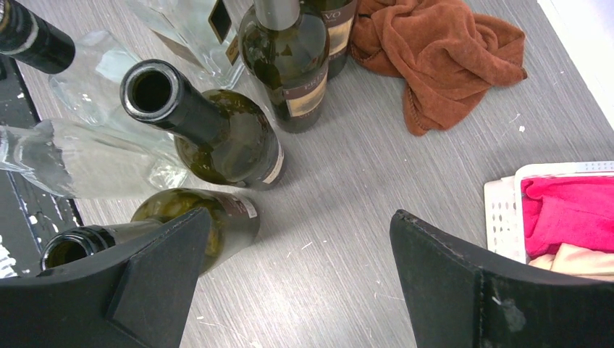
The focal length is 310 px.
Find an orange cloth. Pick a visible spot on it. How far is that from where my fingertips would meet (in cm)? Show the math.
Where the fingertips would meet: pixel (296, 215), depth: about 14.9 cm
Orange cloth: pixel (423, 41), depth: about 38.4 cm
Forward = object depth - fingertip depth = 38.4 - 14.9 = 23.5 cm
Right of the fingertips: about 15.1 cm
Down from the fingertips: about -18.6 cm
Distance = sqrt(forward^2 + right^2 + down^2) = sqrt(23.5^2 + 15.1^2 + (-18.6)^2) = 33.6 cm
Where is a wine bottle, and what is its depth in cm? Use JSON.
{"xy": [284, 41], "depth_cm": 22.5}
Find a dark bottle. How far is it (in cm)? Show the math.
Pixel: (226, 143)
Edge pixels: (186, 165), (218, 90)
Size in the image = sqrt((218 - 186)^2 + (165 - 90)^2) = 82 px
True size: about 6.1 cm
Distance from the camera = focal length * true size / size in the image = 310 * 6.1 / 82 = 23.1 cm
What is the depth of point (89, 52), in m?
0.214
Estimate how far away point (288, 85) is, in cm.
25.5
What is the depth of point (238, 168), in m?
0.235
